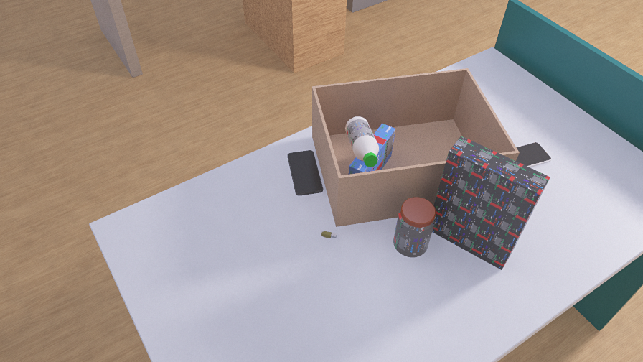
Q: Need the farther of the point at <181, 100> and the phone near <304, 173> from the camera.
A: The more distant is the point at <181, 100>.
Q: How far is the box near <485, 201> located from the bottle near <362, 141>? Give it in centimetres.
A: Roughly 29.6 cm.
Q: how far away is the bottle near <362, 141> from the camera in this shot
Give it in centimetres.
A: That's 118.4 cm.
Q: i need the depth for the box near <485, 201>
Give it in centimetres.
A: It's 105.3 cm away.
Q: The jar near <414, 227> is how far from the camera? Give it in centimetres.
A: Depth: 109.2 cm.
Q: Say how much deeper the point at <202, 195> sits than the point at <499, 235>. Give it in centimetres.
A: by 19.1 cm
Q: What's the camera depth reading for the point at <463, 274>? Give it in centimetres.
A: I'd estimate 114.7 cm.
